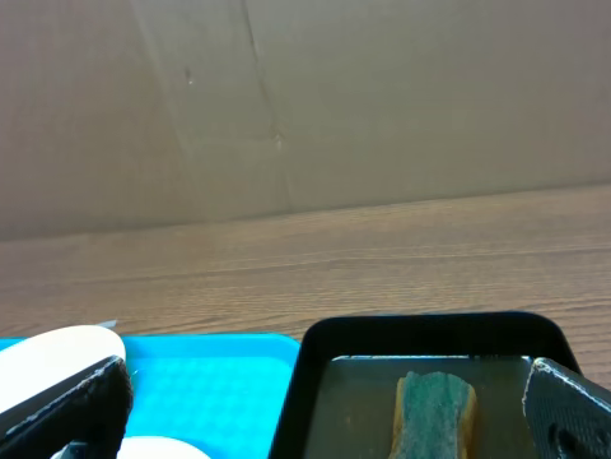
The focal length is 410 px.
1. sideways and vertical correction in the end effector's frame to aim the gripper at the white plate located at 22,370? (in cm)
Left 27.6 cm, down 20.0 cm.
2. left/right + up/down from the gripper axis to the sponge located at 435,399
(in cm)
Right 7.0 cm, down 13.9 cm.
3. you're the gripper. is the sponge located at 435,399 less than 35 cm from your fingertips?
Yes.
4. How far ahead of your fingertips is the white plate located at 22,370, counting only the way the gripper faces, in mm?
About 209 mm.
